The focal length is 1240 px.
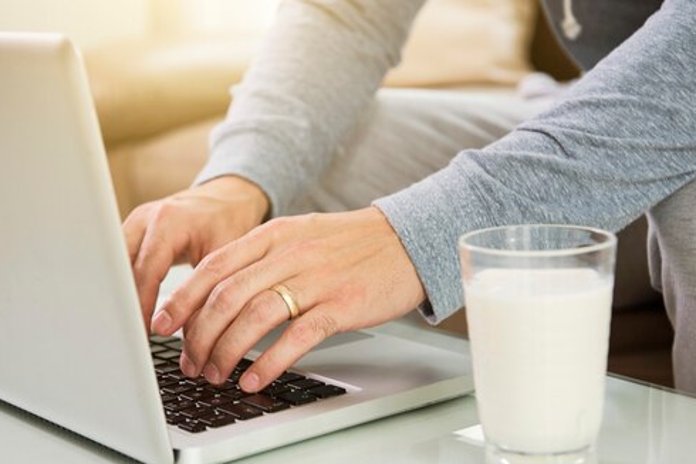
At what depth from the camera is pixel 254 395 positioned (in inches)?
29.1

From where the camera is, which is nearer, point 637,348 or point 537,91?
point 637,348

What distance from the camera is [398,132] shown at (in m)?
1.31

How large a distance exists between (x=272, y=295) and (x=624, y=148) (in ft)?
0.92

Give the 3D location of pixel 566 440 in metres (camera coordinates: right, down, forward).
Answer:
(0.11, 0.10, 0.61)

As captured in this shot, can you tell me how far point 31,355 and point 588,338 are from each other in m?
0.32

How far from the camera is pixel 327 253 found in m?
0.77

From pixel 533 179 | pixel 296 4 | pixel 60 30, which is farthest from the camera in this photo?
pixel 60 30

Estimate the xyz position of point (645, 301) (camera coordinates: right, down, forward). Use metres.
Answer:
(0.31, 0.07, 1.30)

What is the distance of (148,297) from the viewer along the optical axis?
0.88 m

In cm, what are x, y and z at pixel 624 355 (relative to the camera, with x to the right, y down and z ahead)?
(29, 13, 131)

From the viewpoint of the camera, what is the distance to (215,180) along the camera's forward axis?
1092 mm

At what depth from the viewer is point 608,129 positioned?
0.86 metres

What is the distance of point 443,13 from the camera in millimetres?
2399

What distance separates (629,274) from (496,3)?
1195mm

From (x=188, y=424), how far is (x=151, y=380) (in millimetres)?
82

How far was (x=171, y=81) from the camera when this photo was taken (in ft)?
6.78

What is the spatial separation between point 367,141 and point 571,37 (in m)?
0.26

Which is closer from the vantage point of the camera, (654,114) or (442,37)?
(654,114)

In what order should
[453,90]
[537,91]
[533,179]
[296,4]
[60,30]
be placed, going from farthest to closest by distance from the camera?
[60,30], [453,90], [537,91], [296,4], [533,179]

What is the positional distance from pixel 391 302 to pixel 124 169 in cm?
133

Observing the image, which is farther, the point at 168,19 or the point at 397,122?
the point at 168,19

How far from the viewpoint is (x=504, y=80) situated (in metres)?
2.33
